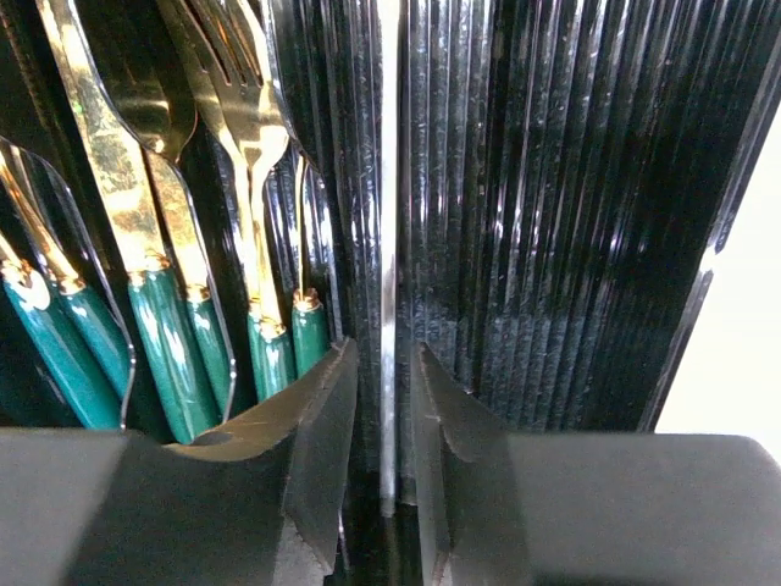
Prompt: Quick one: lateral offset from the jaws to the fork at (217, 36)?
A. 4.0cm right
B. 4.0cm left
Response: B

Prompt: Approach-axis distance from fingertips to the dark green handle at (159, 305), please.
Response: 2.1cm

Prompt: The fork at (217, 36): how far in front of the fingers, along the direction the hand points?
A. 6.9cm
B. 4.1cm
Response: B

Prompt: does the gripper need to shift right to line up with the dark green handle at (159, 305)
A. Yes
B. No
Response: B

